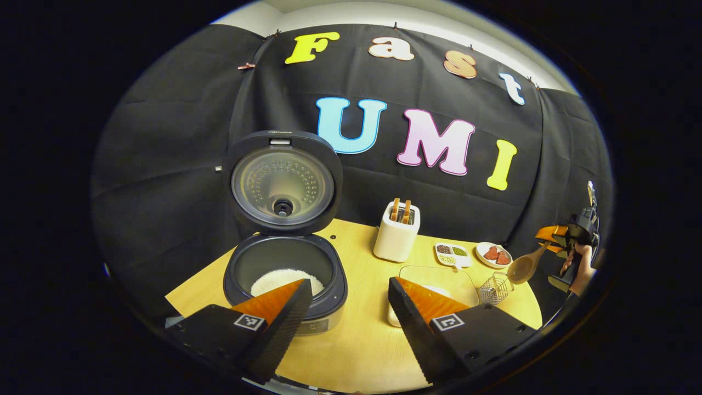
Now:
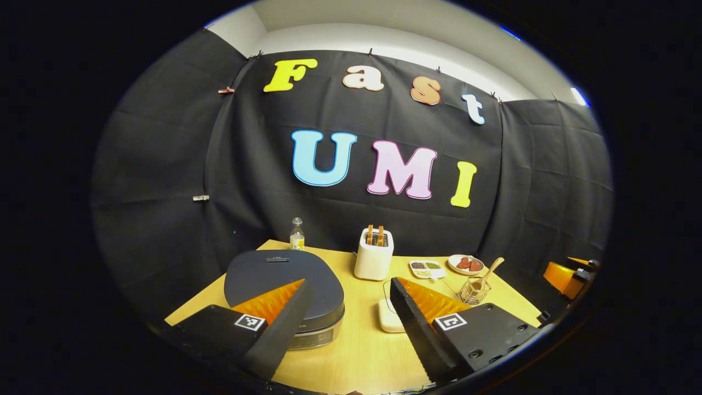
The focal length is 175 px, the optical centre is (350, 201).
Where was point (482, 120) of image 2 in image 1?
[522, 101]
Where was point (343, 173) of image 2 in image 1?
[371, 140]
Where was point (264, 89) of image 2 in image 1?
[286, 61]
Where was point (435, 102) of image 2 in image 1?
[472, 76]
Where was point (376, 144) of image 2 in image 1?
[408, 112]
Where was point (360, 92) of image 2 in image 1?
[388, 61]
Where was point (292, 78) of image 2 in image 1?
[313, 49]
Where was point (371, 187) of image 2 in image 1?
[401, 158]
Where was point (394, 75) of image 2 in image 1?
[424, 47]
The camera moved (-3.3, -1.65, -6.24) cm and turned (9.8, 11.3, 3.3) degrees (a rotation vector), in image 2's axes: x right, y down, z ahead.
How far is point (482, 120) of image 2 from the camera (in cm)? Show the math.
In image 1: (522, 101)
Lens distortion: too large to triangulate
Depth ≈ 72.3 cm
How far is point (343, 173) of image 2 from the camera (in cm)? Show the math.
In image 1: (371, 140)
Lens distortion: too large to triangulate
Depth ≈ 83.4 cm
